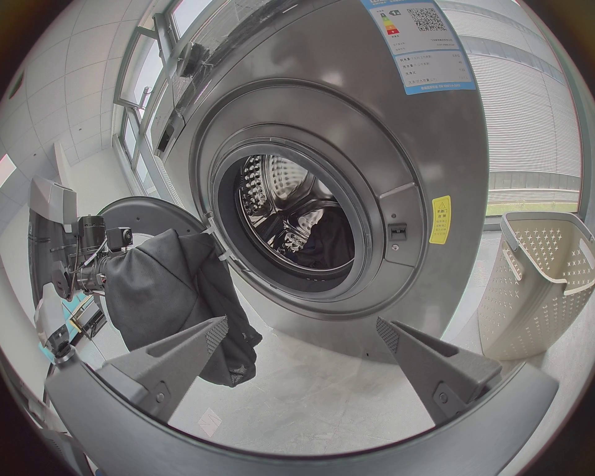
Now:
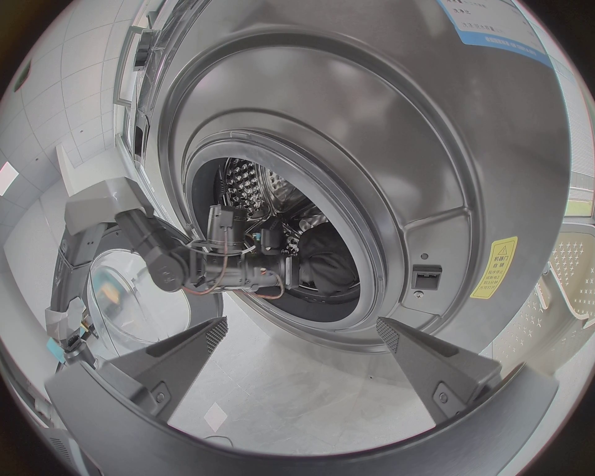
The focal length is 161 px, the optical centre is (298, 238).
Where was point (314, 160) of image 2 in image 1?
[323, 157]
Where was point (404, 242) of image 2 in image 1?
[380, 207]
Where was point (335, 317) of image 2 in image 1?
[334, 287]
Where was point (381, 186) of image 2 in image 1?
[361, 169]
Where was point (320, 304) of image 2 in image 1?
[320, 281]
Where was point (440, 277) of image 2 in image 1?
[406, 230]
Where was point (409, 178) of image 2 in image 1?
[377, 165]
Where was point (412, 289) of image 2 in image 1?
[390, 243]
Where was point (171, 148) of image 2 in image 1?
[203, 145]
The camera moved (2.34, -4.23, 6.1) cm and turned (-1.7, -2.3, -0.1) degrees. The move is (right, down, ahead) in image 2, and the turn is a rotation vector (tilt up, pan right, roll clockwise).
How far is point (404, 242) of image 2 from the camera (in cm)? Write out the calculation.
Same point in image 1: (380, 207)
Lens distortion: too large to triangulate
Depth by eye ≈ 9.9 cm
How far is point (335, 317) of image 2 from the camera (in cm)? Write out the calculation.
Same point in image 1: (334, 287)
Lens distortion: too large to triangulate
Depth by eye ≈ 24.1 cm
